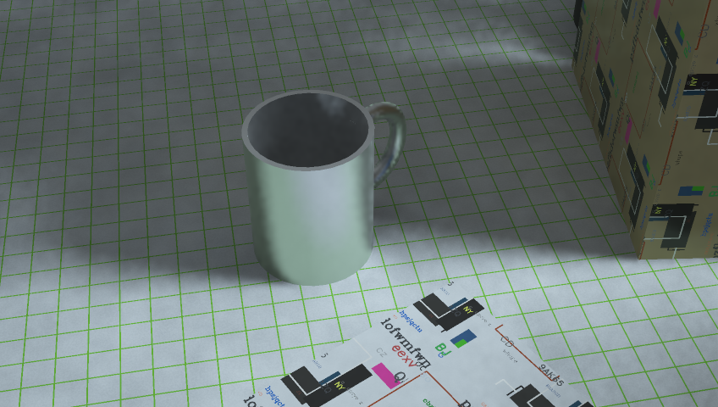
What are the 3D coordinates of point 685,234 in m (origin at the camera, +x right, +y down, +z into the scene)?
(0.178, 0.017, 0.527)

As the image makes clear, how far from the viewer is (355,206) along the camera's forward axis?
501mm

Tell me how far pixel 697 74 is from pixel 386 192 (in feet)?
0.651

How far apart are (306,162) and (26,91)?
231 mm

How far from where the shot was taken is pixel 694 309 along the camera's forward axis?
1.682 feet

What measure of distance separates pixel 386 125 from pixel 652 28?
0.622 ft

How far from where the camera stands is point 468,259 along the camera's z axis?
54.1 cm

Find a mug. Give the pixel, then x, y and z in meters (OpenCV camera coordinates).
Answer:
(317, 203), at (-0.021, 0.000, 0.486)

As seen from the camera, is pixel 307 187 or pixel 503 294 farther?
pixel 503 294

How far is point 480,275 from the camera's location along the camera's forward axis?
532mm

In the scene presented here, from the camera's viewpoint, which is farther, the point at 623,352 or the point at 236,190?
the point at 236,190

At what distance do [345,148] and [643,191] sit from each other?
0.164 metres

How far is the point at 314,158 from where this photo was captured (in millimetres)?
550

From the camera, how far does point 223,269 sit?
0.536m

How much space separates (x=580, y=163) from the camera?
1.979ft

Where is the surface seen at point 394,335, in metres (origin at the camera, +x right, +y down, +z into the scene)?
(0.019, 0.068, 0.500)

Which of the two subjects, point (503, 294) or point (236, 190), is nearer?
point (503, 294)

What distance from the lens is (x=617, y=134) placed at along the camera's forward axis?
1.880ft
